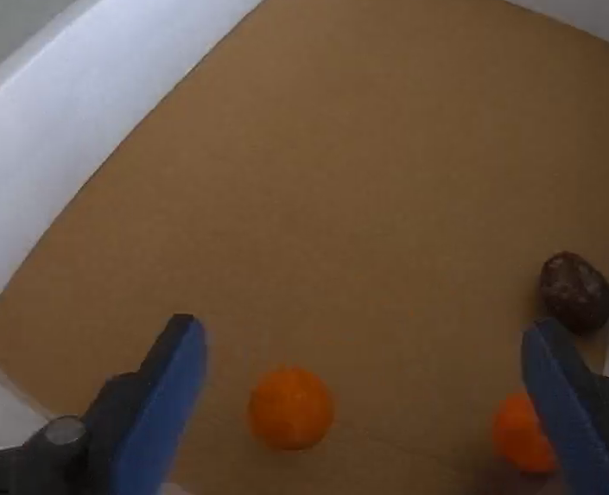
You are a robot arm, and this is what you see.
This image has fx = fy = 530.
- Looking at this photo, would you say the spot at pixel (262, 413) is nearer to the camera than the dark brown round fruit @ (576, 291)?
a: Yes b: No
- a: Yes
- Please tell me the depth of the white box @ (92, 97) as seen from the camera.
a: 13.2cm b: 25.2cm c: 92.7cm d: 48.4cm
- b: 25.2cm
- What is the distance between the camera and the spot at pixel (326, 447)?
a: 21.2cm b: 13.8cm
- a: 21.2cm
- Next: the spot at pixel (218, 276) or the spot at pixel (546, 162), which is closer to the camera?
a: the spot at pixel (546, 162) b: the spot at pixel (218, 276)
- b: the spot at pixel (218, 276)
